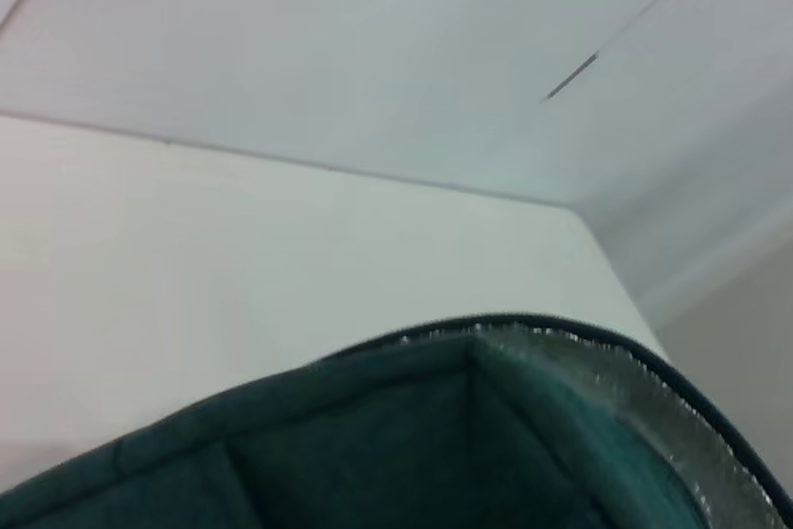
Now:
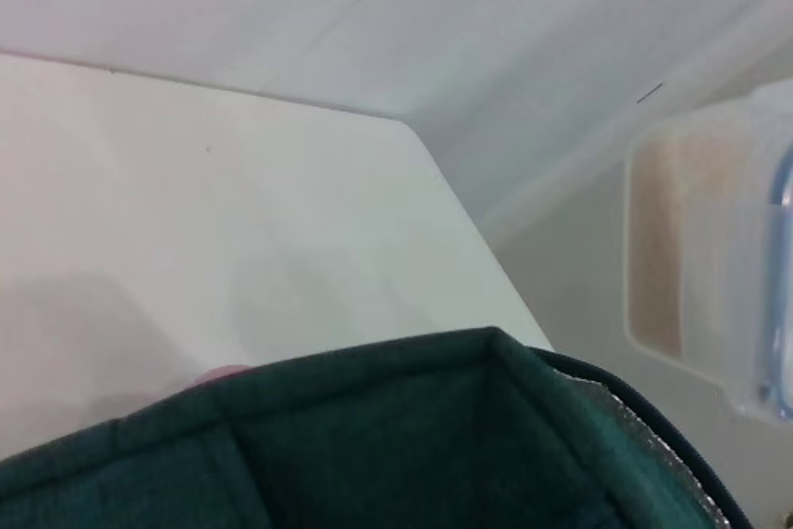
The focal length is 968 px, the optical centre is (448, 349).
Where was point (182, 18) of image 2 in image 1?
[391, 122]
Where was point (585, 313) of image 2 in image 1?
[746, 396]
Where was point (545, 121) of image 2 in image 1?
[709, 208]
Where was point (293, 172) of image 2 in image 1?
[475, 254]
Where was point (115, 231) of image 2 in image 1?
[331, 302]
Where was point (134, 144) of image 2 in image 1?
[347, 229]
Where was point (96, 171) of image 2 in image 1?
[317, 251]
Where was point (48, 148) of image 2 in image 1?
[281, 232]
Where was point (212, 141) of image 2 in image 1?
[409, 226]
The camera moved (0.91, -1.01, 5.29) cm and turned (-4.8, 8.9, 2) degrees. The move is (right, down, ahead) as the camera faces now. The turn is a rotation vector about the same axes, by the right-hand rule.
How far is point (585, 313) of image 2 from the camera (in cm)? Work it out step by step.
In image 1: (746, 396)
Lens distortion: small
With the camera's turn undone = (746, 396) rotated by (4.8, -8.9, -2) degrees = (588, 307)
Parallax in y = 307 - 313 = -6 px, too small to triangulate
Estimated depth: about 152.8 cm
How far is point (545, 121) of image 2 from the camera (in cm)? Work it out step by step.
In image 1: (709, 208)
Lens distortion: small
With the camera's turn undone = (709, 208) rotated by (4.8, -8.9, -2) degrees = (549, 123)
Parallax in x = 549 - 545 = 4 px, too small to triangulate
Estimated depth: about 105.2 cm
